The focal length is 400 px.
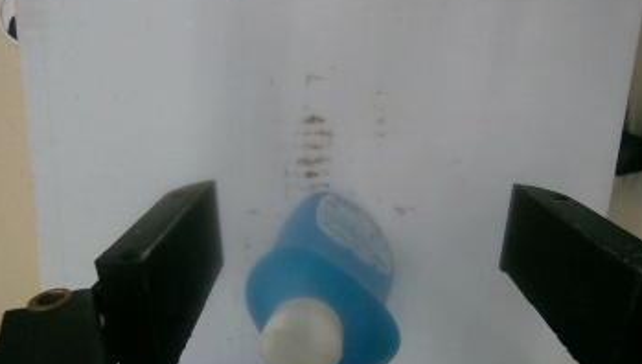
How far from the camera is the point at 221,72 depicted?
336 mm

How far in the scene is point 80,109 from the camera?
35.7cm

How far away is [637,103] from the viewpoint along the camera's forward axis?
43.5cm

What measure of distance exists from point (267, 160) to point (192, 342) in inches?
7.54

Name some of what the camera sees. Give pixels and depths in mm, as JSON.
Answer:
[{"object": "blue bottle", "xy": [328, 291], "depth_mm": 174}, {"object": "white sheet", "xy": [447, 83], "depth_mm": 314}]

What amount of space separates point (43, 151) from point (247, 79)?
0.677 ft

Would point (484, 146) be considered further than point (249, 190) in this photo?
No

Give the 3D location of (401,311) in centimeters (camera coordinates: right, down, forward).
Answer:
(7.1, 11.3, 34.5)

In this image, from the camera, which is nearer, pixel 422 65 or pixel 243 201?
pixel 422 65

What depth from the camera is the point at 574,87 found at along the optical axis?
30.2 centimetres

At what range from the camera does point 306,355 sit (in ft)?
0.49

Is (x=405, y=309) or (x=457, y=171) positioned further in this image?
(x=405, y=309)

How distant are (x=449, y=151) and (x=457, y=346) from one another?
0.558 ft

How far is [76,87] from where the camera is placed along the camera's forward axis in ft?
1.16

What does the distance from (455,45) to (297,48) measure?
4.87 inches

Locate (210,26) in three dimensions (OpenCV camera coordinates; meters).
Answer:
(-0.091, -0.128, 0.332)

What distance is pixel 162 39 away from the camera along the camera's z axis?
1.111 ft

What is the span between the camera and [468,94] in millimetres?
313
